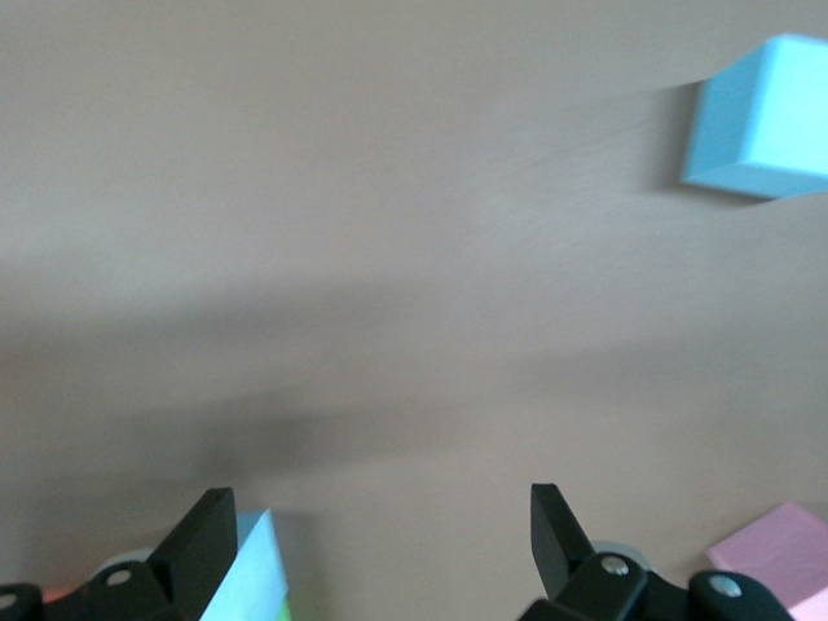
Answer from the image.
offset from gripper axis to the pink block at [780, 550] (cm):
right: 22.7, down: 9.6
gripper lateral delta to the light blue block at [760, 126] (cm):
right: 18.1
fingers to the pink block at [780, 550] forward along the approach axis (cm):
11.8
approach-axis distance from the fingertips to the light blue block at [760, 126] (cm):
9.5
Hand cam up/down from the tool axis for the light blue block at [760, 126]:
up
